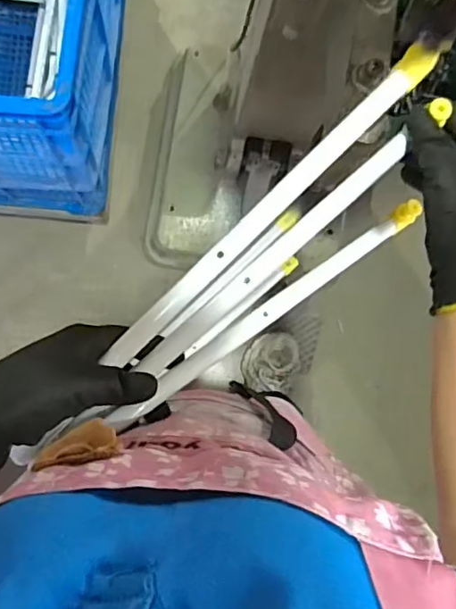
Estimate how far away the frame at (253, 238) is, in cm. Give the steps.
Edge pixels: (126, 362), (440, 50)
Actual span ~ 34.4 cm
Span in the image = sqrt((440 - 126)**2 + (362 - 50)**2) = 443 px
Focal length ~ 580 px
Distance = focal length * actual span / span in the image = 580 * 34.4 / 443 = 45.0 cm
